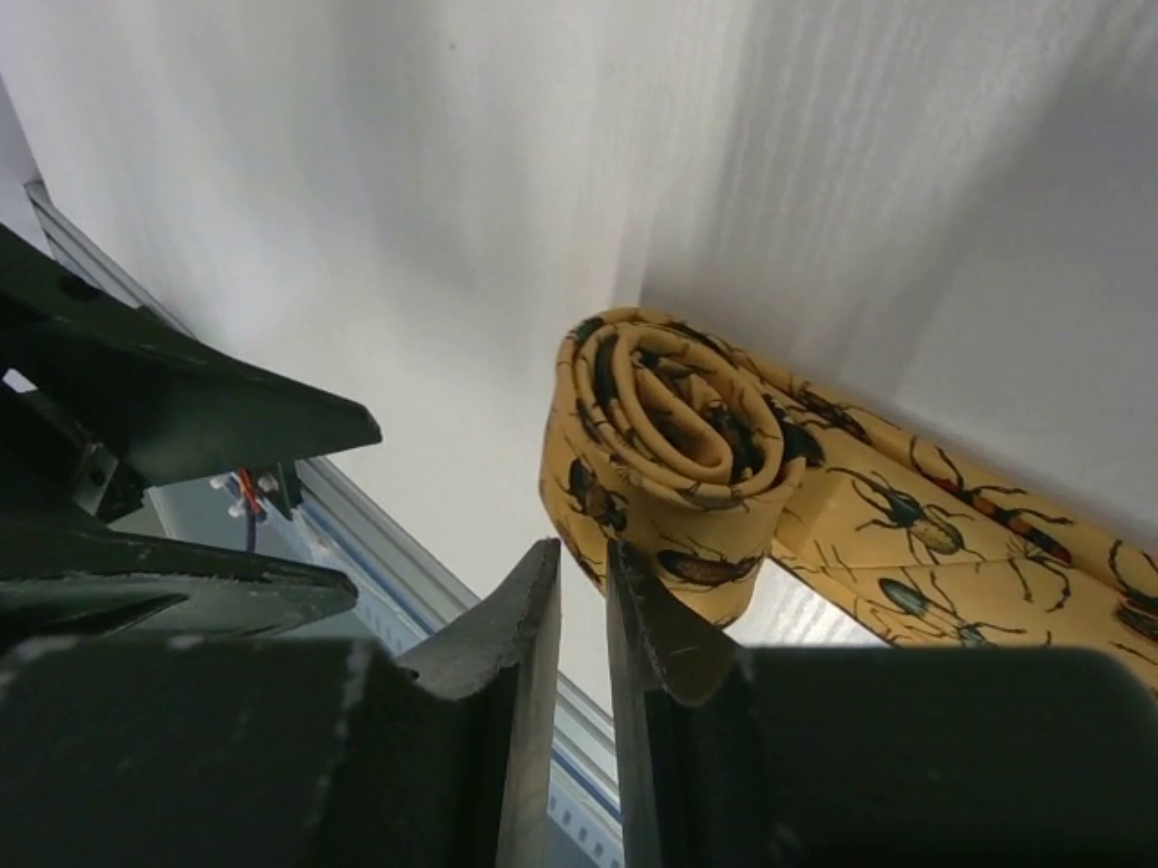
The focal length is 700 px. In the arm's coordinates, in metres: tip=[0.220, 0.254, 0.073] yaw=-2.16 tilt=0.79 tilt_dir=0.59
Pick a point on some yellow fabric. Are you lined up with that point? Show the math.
Yellow fabric: pixel (693, 451)
Going straight down, the gripper lands at: (583, 534)
Error right in the picture ≈ 0.011 m
Error up in the picture ≈ 0.016 m
Picture right, in the arm's axes = (cos(yaw), sin(yaw)) = (cos(-2.16), sin(-2.16)) = (-0.556, -0.831)
Picture up, in the arm's axes = (-sin(yaw), cos(yaw)) = (0.831, -0.556)
Move = error right × picture right + error up × picture up = 0.011 × (-0.556, -0.831) + 0.016 × (0.831, -0.556) = (0.007, -0.018) m
New position = tip + move = (0.220, 0.254) + (0.007, -0.018) = (0.227, 0.236) m
Length of the move = √(0.007² + (-0.018)²) = 0.019 m
Lined up (within 0.02 m)? 0.019 < 0.02, so yes
